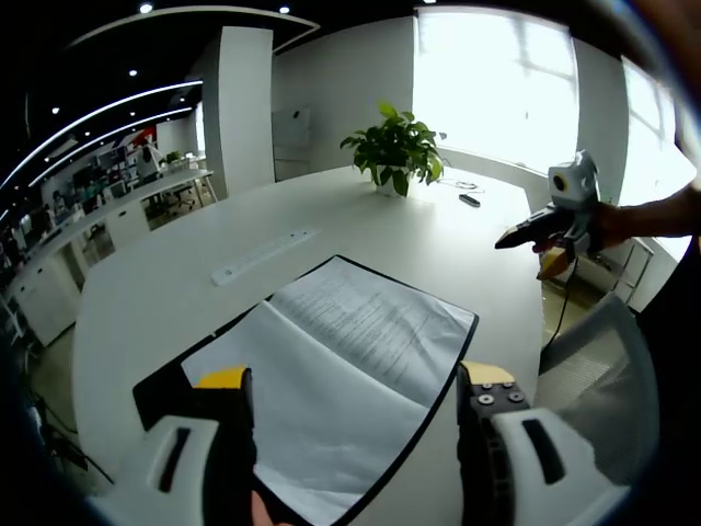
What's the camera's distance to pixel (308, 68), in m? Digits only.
2.350
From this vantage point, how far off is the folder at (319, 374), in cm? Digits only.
26.0
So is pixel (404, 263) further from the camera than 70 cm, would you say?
No.
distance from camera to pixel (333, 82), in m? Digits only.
2.303
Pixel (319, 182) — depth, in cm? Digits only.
108.5
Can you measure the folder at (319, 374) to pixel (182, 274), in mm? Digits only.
416
